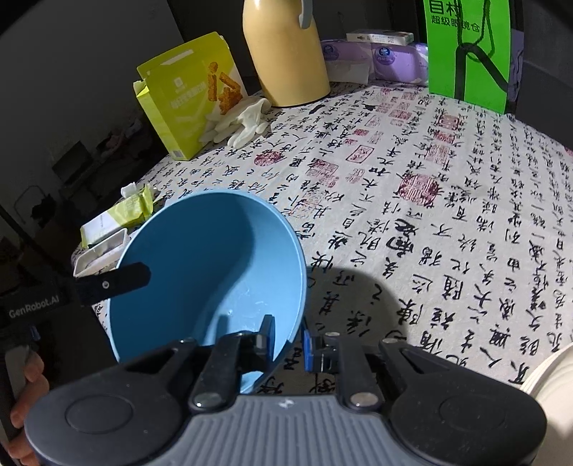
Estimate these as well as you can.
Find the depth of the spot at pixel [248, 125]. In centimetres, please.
41.9 centimetres
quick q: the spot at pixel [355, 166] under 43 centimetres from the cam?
yes
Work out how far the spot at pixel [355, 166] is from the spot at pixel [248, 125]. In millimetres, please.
217 millimetres
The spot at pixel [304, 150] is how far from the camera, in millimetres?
360 millimetres
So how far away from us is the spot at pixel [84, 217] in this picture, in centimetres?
157.8 centimetres
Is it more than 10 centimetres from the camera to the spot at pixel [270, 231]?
yes
